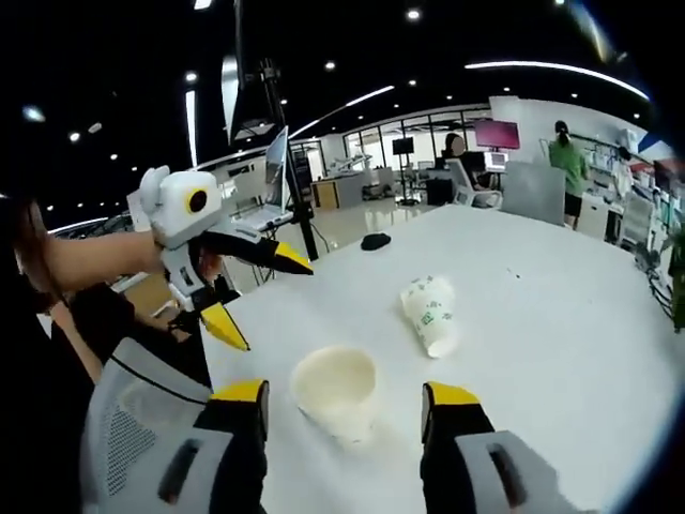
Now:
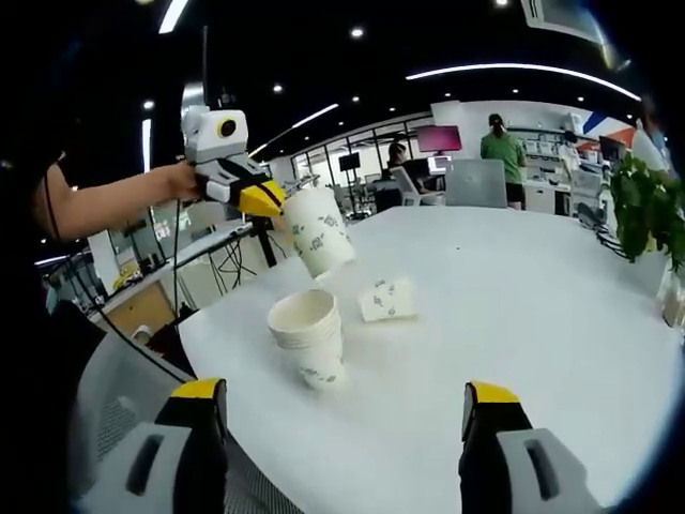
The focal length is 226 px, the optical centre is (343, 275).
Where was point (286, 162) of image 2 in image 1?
[338, 139]
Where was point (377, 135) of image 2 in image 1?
[432, 121]
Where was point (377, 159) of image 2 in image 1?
[431, 146]
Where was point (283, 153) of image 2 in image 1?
[335, 130]
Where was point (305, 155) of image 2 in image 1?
[358, 135]
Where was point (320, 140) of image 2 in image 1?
[374, 121]
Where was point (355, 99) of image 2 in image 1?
[412, 82]
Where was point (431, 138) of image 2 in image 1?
[489, 133]
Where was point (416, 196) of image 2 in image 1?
[470, 192]
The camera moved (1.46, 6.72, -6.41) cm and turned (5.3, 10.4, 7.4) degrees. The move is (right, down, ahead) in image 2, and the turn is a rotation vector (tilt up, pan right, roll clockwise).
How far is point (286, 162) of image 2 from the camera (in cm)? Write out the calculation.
Same point in image 1: (338, 139)
Lens distortion: too large to triangulate
Depth ~ 534.1 cm
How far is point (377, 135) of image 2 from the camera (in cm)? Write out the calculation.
Same point in image 1: (432, 121)
Lens distortion: too large to triangulate
Depth ~ 496.2 cm
